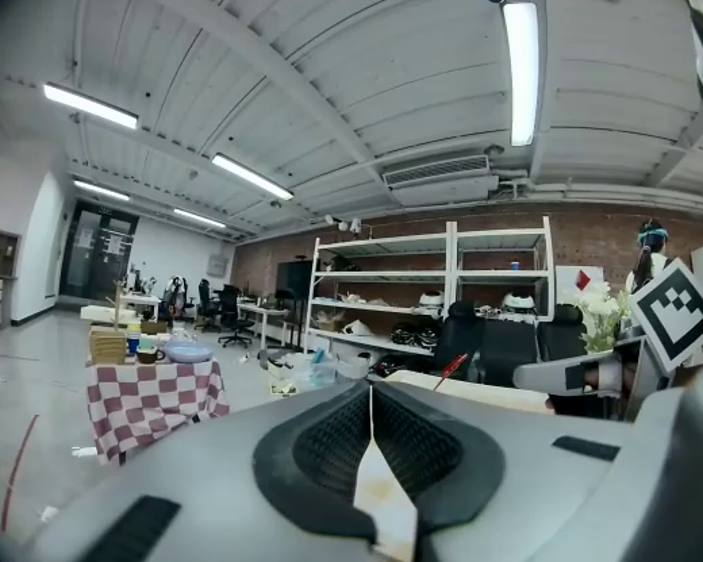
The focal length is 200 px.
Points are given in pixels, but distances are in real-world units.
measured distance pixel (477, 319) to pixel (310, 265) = 2.76 m
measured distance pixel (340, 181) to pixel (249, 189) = 1.67 m
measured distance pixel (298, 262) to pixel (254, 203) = 1.68 m
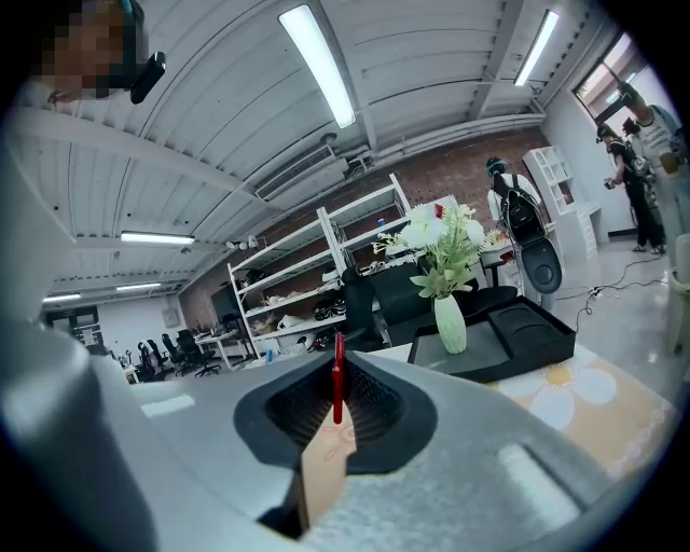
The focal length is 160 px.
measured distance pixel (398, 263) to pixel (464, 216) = 1.51 m
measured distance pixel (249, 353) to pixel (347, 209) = 3.40 m
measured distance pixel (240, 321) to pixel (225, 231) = 1.98 m
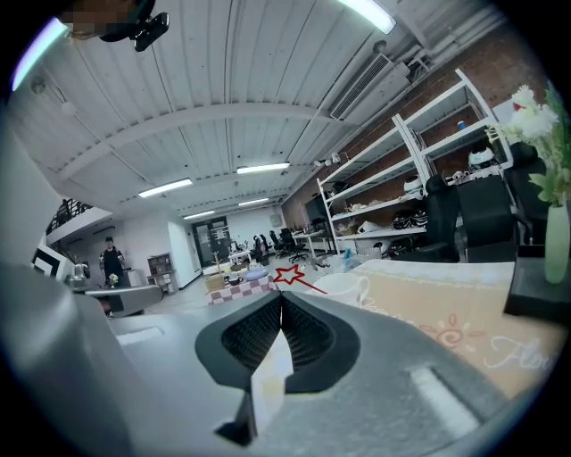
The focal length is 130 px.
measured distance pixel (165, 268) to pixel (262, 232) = 3.75 m
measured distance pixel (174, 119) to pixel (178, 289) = 4.57 m
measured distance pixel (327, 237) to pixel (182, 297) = 4.25 m
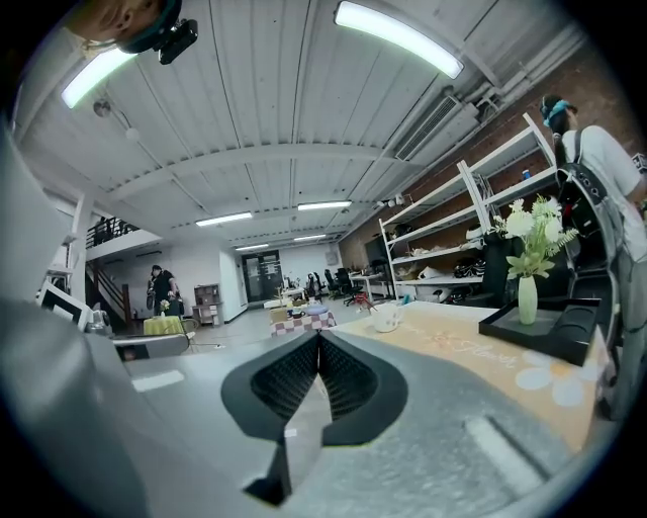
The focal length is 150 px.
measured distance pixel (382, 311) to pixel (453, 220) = 2.15 m
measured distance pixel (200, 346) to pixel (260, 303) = 2.92 m
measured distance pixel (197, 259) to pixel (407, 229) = 5.84 m
